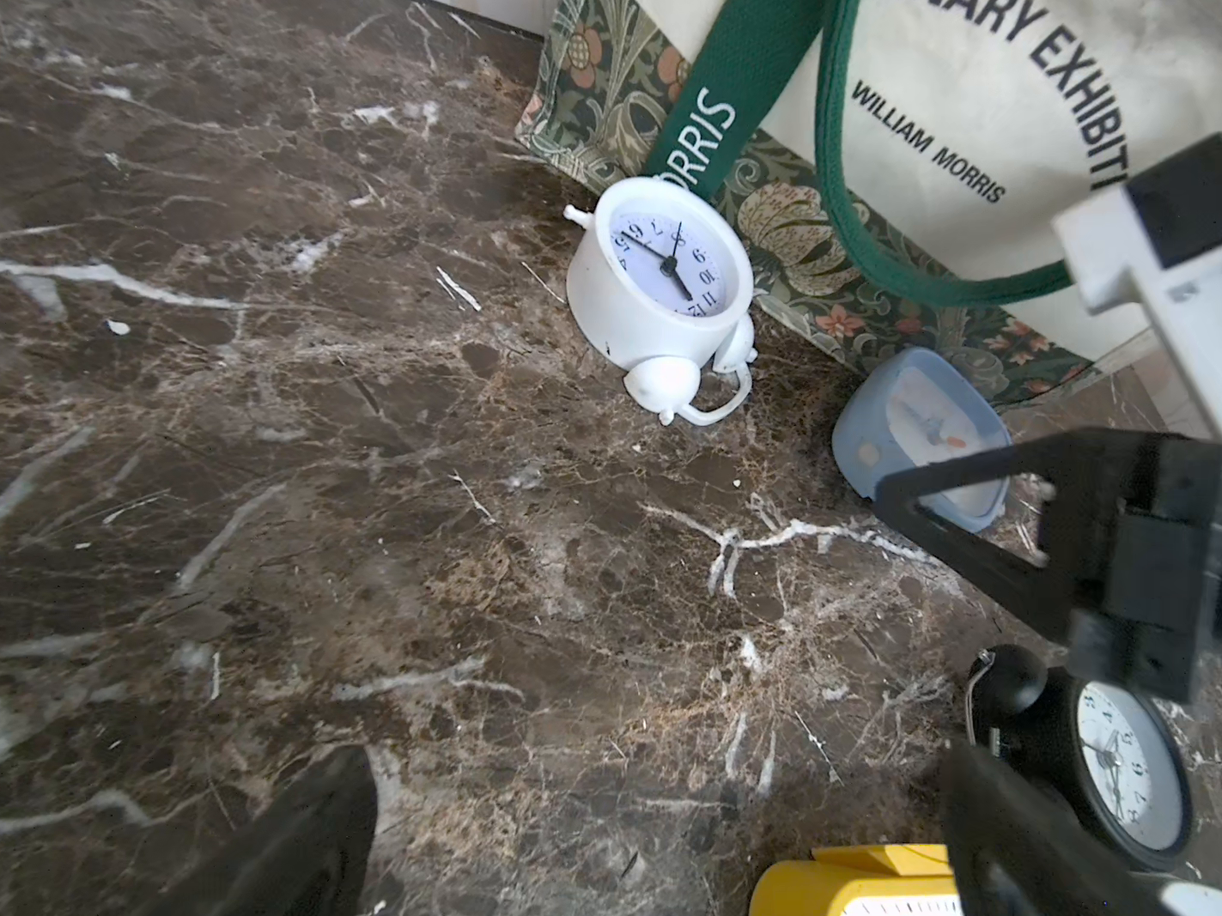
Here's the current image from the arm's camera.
Q1. Does the white round alarm clock have a width larger than 4 centimeters?
a) No b) Yes
A1. b

